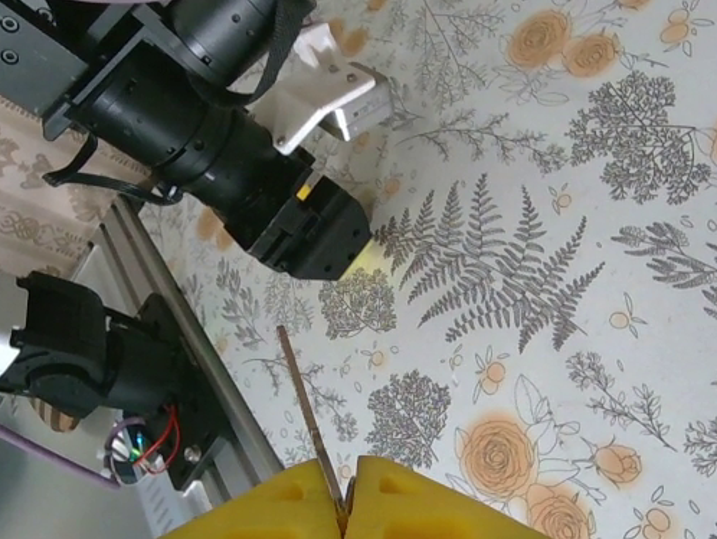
camera depth of the surface at (5, 356) - 13.8 inches
camera depth of the surface at (576, 358) - 11.0 inches
camera depth of the surface at (75, 78) - 8.8 inches
